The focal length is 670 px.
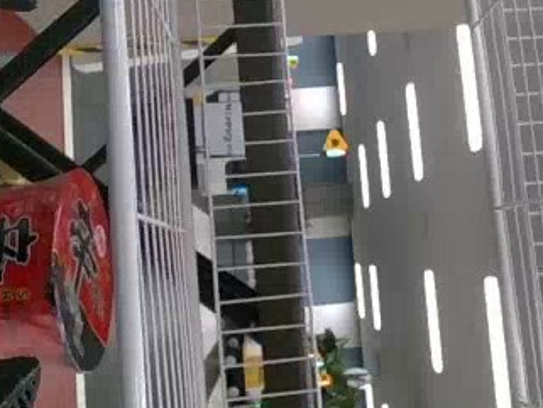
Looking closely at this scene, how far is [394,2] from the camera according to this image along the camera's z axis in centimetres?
213.0

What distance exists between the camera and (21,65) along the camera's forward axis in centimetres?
74.0

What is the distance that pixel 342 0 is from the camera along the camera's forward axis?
6.808 feet

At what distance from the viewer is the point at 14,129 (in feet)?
2.37

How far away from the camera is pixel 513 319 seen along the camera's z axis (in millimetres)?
576
